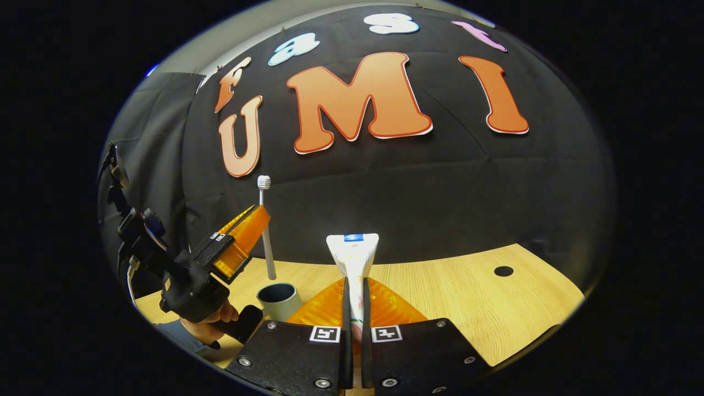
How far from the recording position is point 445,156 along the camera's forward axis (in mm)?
351

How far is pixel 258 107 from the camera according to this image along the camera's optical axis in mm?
432

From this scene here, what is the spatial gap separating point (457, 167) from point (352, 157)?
0.25 m

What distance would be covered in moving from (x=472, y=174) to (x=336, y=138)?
0.34 meters

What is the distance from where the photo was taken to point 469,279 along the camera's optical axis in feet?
1.02

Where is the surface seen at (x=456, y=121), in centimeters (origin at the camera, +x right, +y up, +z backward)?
(23.5, 21.4, -31.5)

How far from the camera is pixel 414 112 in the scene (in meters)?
0.33

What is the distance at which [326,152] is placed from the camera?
0.42 meters

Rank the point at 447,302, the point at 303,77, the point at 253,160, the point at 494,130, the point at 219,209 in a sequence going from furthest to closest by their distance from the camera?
1. the point at 219,209
2. the point at 253,160
3. the point at 303,77
4. the point at 494,130
5. the point at 447,302

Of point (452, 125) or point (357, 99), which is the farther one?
point (357, 99)

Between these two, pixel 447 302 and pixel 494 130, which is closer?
pixel 447 302

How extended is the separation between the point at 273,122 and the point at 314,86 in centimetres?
17.0

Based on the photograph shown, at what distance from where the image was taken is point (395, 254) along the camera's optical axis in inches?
18.28

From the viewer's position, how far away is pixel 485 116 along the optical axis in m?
0.29

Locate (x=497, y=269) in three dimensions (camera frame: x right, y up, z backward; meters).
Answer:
(0.361, -0.188, -0.303)

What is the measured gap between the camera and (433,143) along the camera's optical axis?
34.9 cm

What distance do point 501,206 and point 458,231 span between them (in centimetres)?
14.8
